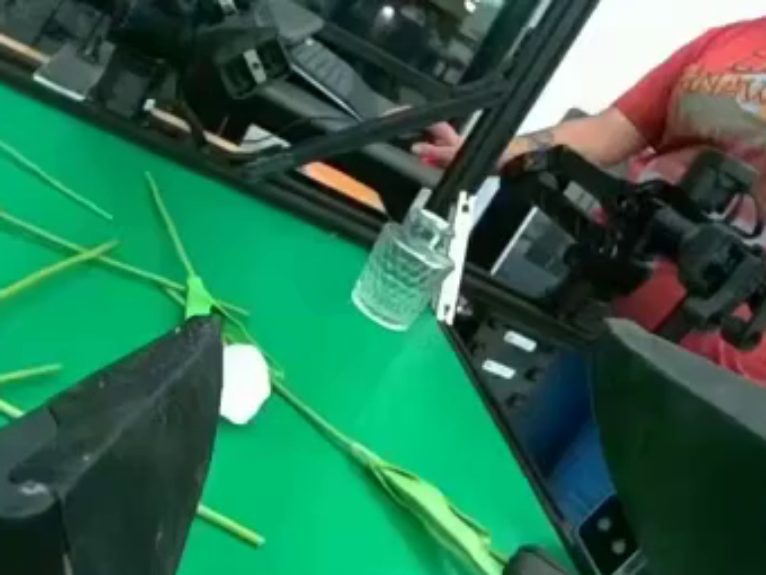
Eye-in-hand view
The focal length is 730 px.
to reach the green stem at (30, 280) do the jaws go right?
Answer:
nope
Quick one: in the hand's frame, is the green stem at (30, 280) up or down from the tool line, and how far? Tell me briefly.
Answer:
Go 123 millimetres down.
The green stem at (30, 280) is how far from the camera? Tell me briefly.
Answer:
Approximately 430 millimetres.
